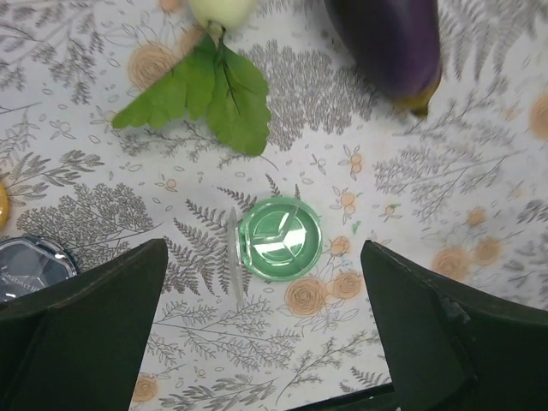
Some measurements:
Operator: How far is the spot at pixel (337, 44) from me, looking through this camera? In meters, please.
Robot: 0.283 meters
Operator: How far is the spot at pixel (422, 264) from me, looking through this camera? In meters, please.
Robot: 0.323 meters
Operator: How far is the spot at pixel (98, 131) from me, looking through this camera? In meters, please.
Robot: 0.271 meters
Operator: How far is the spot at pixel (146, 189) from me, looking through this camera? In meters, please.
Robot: 0.282 meters
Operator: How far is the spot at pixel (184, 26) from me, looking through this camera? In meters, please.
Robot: 0.267 meters
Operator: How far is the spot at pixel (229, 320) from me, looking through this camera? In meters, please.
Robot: 0.308 meters
